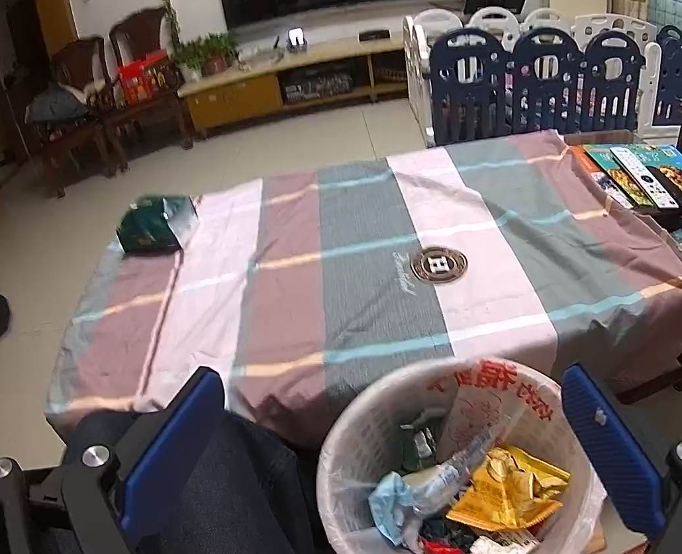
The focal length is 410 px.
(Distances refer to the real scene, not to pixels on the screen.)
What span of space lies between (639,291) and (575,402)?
0.494 metres

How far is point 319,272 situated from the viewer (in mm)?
621

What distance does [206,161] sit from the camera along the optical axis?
230.3cm

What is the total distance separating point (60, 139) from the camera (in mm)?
2312

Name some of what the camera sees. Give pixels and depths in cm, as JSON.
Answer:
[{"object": "crumpled blue mask", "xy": [392, 504], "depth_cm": 40.9}, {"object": "white lined wastebasket", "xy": [349, 458], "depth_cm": 41.6}, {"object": "yellow snack wrapper", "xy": [506, 494], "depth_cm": 38.7}]

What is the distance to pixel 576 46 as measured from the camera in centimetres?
140.1

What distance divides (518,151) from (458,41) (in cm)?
97.9

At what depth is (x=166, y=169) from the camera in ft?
7.753

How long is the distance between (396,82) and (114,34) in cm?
217.9

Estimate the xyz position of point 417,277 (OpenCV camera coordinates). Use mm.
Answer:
(108, 1, 570)

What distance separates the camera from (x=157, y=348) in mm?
563

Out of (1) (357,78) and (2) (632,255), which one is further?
(1) (357,78)

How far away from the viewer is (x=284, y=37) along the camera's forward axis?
8.133 ft

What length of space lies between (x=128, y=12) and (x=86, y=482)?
11.005 feet

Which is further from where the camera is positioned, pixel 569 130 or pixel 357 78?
pixel 357 78

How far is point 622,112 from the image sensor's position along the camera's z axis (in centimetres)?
159.4

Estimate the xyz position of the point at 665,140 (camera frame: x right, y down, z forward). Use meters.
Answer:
(1.708, -0.717, 1.573)

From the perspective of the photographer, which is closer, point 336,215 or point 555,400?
point 555,400
